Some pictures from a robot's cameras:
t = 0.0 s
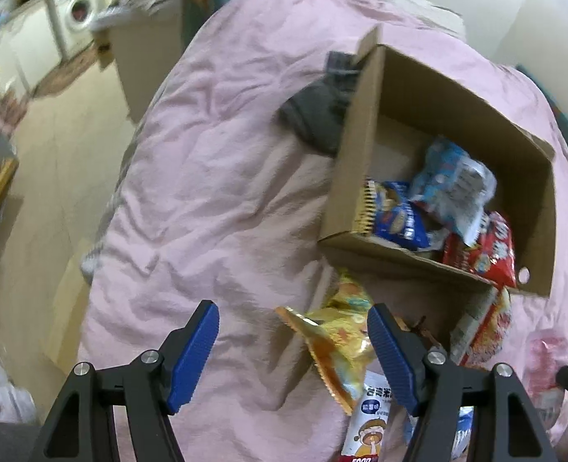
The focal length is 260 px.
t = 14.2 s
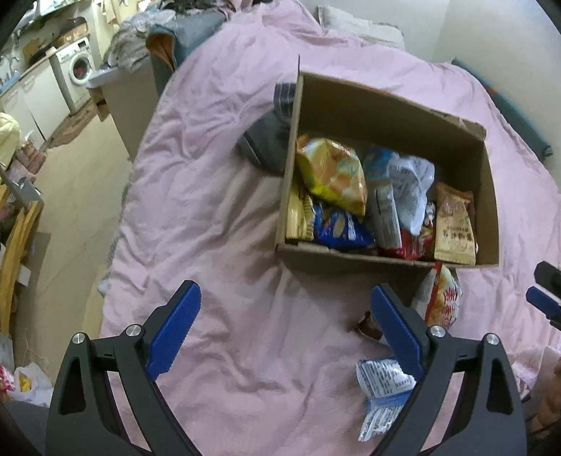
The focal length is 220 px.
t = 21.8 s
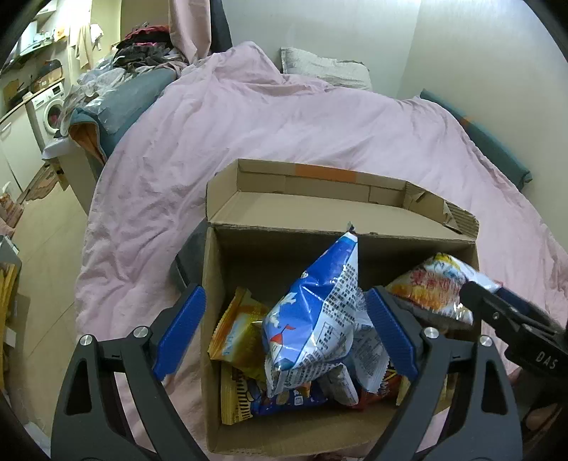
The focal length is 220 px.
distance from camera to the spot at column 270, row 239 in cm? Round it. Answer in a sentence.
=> Relative to the camera, the spot at column 270, row 239 sits at a depth of 17 cm.
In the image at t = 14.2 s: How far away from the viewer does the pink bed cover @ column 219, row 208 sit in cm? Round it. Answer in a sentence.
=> The depth of the pink bed cover @ column 219, row 208 is 28 cm.
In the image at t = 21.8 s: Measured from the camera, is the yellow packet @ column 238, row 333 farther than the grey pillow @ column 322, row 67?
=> Nope.
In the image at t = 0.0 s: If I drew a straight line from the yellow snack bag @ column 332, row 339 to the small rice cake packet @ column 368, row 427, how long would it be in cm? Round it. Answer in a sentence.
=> From the yellow snack bag @ column 332, row 339 to the small rice cake packet @ column 368, row 427 it is 10 cm.
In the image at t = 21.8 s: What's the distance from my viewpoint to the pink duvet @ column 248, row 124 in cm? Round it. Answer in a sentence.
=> Seen from the camera, the pink duvet @ column 248, row 124 lies at a depth of 54 cm.
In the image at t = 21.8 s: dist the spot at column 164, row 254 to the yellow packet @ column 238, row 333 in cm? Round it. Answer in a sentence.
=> The segment joining the spot at column 164, row 254 and the yellow packet @ column 238, row 333 has a length of 20 cm.
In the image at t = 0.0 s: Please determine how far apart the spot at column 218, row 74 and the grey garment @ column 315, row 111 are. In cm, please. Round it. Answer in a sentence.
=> A straight line from the spot at column 218, row 74 to the grey garment @ column 315, row 111 would be 15 cm long.
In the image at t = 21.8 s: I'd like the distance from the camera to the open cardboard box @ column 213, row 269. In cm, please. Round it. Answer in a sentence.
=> The estimated depth of the open cardboard box @ column 213, row 269 from the camera is 15 cm.
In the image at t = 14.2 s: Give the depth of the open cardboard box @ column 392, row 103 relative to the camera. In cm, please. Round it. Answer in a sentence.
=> In camera coordinates, the open cardboard box @ column 392, row 103 has a depth of 21 cm.
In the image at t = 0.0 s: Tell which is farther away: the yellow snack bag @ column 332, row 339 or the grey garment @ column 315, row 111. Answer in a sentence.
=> Of the yellow snack bag @ column 332, row 339 and the grey garment @ column 315, row 111, the camera is farther from the grey garment.
